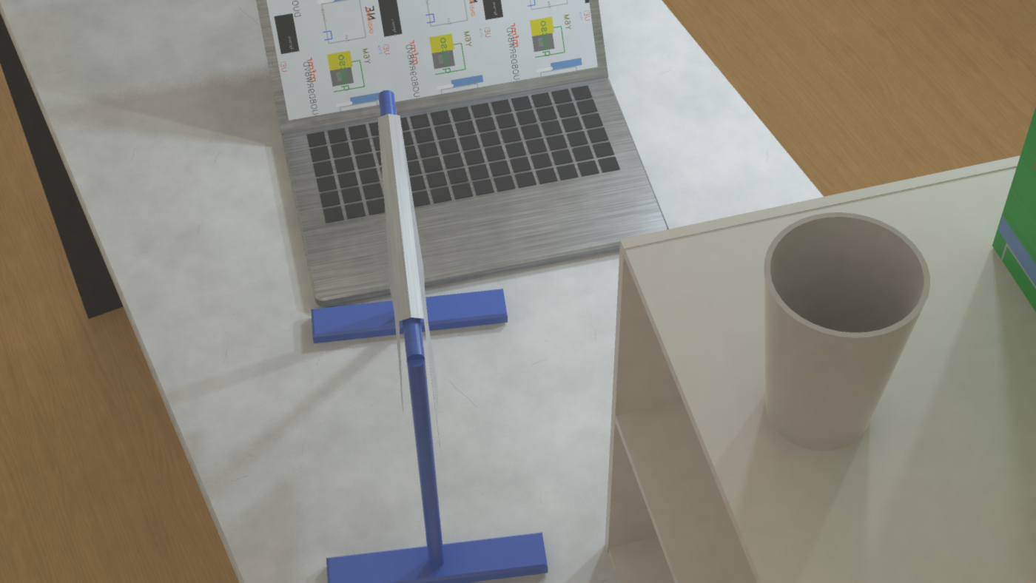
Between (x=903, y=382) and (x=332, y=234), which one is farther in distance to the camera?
(x=332, y=234)

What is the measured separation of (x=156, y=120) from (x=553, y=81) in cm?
36.9

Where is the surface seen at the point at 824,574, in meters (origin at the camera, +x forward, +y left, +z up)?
(0.812, -0.152, -0.140)

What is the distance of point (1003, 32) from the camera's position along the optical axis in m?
2.618

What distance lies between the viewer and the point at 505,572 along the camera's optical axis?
1.192 meters

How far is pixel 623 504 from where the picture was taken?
1166 millimetres

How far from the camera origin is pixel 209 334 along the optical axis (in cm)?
135.0

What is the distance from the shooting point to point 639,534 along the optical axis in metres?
1.204

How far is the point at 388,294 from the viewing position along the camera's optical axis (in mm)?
1372

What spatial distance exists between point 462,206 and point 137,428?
89.1cm

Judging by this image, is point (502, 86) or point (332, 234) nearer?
point (332, 234)

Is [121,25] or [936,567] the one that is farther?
[121,25]

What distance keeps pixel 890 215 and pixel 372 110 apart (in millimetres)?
647

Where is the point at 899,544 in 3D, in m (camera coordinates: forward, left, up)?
(0.822, -0.191, -0.127)

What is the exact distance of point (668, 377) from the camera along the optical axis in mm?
1061

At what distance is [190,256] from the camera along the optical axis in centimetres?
140.6

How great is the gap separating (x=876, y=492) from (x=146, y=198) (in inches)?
32.18
